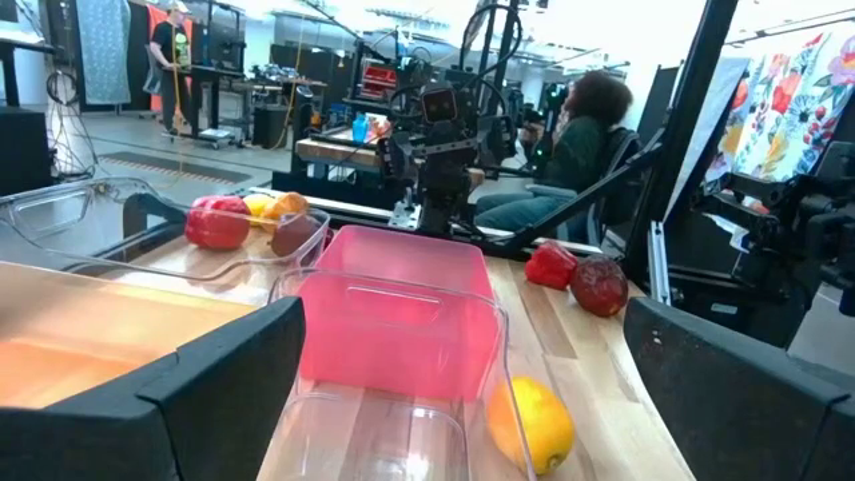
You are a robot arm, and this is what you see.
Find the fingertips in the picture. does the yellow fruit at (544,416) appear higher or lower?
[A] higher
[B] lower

[B]

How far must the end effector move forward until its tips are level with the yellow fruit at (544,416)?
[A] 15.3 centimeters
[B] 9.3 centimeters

[A]

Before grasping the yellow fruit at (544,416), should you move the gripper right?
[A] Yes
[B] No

[A]

